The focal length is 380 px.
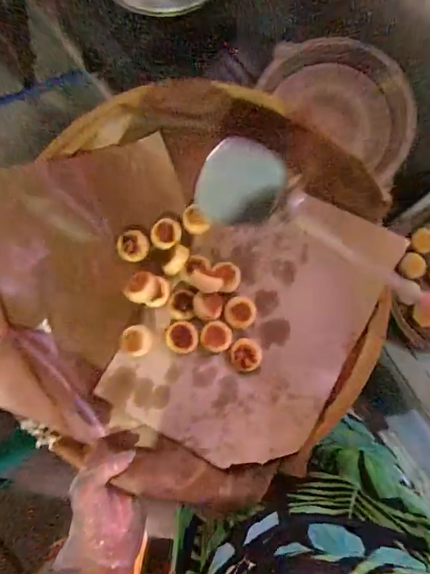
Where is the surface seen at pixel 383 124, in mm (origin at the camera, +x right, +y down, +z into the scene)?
(278, -269, 636)

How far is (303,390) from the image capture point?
0.50 meters

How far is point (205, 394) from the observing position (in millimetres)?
496

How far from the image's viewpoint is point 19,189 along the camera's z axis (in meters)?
0.47

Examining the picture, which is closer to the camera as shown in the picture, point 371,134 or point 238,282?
point 238,282

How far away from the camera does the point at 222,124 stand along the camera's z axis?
20.82 inches

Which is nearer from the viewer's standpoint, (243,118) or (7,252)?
(7,252)

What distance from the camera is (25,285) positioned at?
48.4cm

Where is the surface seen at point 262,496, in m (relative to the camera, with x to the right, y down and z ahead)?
(0.055, 0.242, 0.446)

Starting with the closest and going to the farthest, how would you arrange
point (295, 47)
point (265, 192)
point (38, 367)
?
point (265, 192)
point (38, 367)
point (295, 47)

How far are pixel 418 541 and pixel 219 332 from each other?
291 mm

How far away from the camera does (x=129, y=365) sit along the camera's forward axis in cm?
49.2

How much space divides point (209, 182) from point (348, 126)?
0.36 m

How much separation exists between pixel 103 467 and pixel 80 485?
3.1 cm

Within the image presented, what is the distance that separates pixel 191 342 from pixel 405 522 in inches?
11.80

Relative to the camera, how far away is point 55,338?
503 mm

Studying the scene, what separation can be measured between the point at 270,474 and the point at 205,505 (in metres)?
0.08

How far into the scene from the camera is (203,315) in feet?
1.63

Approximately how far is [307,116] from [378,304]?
1.186 ft

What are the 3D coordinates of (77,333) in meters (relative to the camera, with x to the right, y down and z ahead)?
(-0.185, 0.062, 0.518)

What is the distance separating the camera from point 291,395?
0.50 metres

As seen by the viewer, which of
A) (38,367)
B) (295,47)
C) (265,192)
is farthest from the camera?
(295,47)

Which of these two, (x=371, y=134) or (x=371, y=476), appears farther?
(x=371, y=134)
